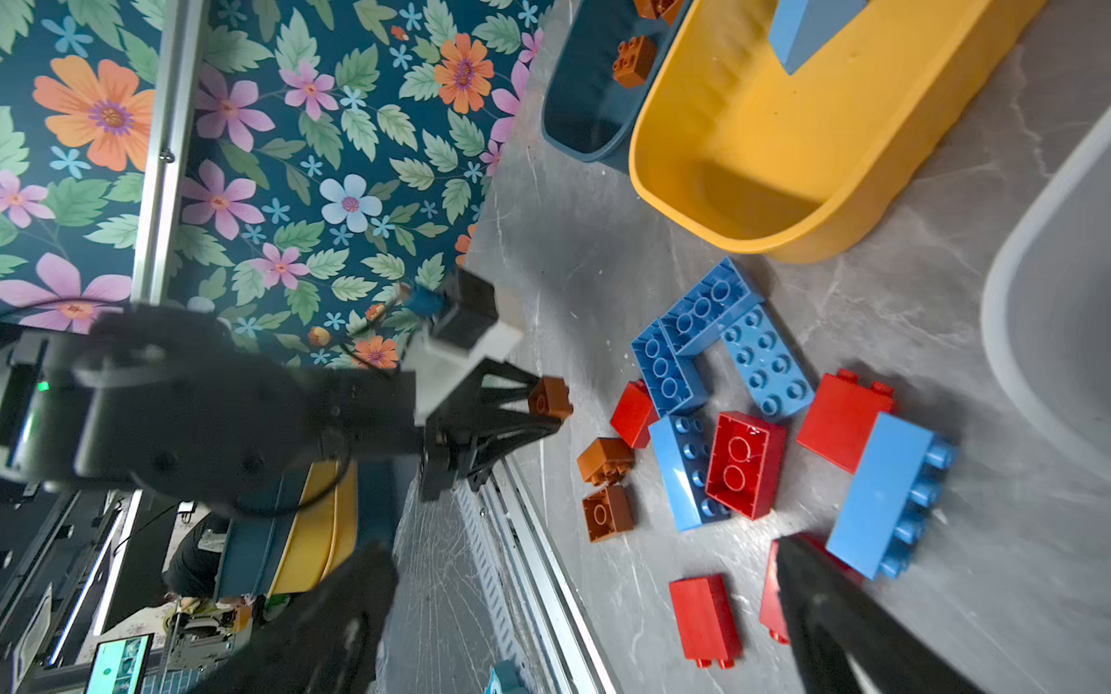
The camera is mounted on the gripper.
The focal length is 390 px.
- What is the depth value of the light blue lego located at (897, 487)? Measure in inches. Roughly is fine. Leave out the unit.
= 6
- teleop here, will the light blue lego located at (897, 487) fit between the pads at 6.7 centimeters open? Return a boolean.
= True
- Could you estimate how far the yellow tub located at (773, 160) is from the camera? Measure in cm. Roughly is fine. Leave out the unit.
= 26
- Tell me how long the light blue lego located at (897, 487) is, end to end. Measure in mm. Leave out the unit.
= 62
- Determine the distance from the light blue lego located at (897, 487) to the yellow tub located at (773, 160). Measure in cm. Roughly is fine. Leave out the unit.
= 19
